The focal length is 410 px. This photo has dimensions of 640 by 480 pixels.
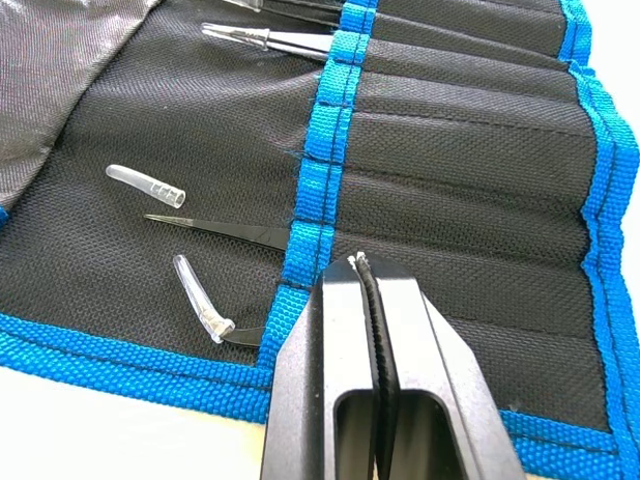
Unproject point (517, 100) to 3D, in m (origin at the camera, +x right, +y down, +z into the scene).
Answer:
(0.062, -0.044, 0.127)

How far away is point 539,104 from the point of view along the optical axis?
0.414 feet

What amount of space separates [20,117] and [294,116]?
8.2 cm

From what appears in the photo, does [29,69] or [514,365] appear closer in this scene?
[514,365]

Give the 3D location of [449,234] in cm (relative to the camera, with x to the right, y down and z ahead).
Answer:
(3.5, -0.1, 11.1)

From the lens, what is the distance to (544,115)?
4.79 inches

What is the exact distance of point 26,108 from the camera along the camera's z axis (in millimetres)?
122

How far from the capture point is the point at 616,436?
89 millimetres

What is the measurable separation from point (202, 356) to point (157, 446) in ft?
0.07

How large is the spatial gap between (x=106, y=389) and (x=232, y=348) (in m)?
0.03

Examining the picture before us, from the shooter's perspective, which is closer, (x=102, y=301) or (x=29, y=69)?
(x=102, y=301)

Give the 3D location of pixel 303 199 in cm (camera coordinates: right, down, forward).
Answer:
(-0.4, -1.1, 11.3)

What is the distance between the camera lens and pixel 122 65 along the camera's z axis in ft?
0.45

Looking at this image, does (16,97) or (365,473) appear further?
(16,97)

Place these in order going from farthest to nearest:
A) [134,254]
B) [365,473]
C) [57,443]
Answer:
1. [134,254]
2. [57,443]
3. [365,473]

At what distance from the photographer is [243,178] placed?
119 millimetres

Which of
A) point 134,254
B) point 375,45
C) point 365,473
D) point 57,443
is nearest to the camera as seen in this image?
point 365,473

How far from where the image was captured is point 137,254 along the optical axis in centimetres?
10.9

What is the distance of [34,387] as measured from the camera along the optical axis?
9.1 centimetres

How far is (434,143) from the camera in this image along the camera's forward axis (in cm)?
11.5

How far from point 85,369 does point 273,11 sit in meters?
0.13

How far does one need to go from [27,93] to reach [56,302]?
7.0 cm
